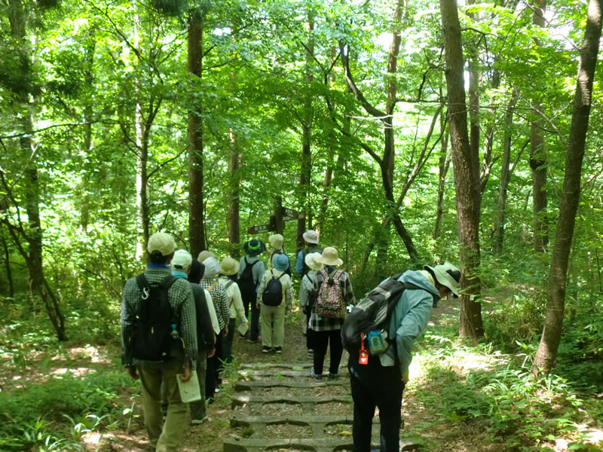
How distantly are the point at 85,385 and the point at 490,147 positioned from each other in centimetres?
1384

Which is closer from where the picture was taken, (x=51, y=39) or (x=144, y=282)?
(x=144, y=282)

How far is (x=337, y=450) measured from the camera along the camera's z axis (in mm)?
3967

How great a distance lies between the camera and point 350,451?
13.1 feet

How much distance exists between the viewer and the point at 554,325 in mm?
4664

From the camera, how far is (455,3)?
6434mm

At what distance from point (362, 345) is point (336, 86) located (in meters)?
12.5

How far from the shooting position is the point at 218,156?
32.8 feet

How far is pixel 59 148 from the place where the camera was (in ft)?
25.0

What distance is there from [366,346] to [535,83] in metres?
7.05

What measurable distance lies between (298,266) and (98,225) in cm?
401

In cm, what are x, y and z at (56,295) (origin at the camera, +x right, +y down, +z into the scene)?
(-463, 132, 820)

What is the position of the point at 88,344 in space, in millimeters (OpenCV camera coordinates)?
(-3376, 1882, 6887)

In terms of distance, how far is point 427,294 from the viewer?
124 inches

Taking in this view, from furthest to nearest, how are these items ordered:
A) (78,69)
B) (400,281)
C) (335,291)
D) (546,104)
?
(546,104) → (78,69) → (335,291) → (400,281)

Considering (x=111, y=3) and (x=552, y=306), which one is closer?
(x=552, y=306)

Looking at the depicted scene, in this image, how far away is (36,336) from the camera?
22.5ft

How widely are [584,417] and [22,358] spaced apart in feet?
20.6

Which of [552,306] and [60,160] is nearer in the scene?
[552,306]

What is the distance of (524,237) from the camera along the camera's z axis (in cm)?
905

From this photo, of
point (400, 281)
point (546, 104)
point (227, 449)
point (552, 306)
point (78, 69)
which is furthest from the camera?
point (546, 104)

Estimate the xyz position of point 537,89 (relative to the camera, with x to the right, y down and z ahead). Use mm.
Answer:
(4301, -2490, 7906)

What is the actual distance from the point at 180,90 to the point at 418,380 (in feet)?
18.1
